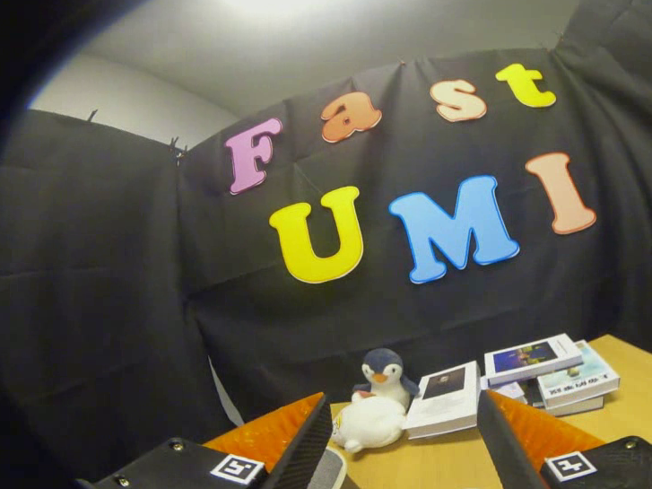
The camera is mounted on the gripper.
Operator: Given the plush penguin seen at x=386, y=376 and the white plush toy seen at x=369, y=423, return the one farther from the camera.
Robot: I think the plush penguin.
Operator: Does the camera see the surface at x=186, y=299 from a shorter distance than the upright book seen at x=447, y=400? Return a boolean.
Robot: false
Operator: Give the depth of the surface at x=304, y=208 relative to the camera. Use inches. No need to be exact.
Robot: 41 inches or so.
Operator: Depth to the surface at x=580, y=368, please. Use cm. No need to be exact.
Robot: Its depth is about 39 centimeters.
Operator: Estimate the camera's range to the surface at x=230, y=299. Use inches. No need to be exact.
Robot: Its depth is about 44 inches.
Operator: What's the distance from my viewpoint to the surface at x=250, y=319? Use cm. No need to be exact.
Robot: Roughly 108 centimeters.
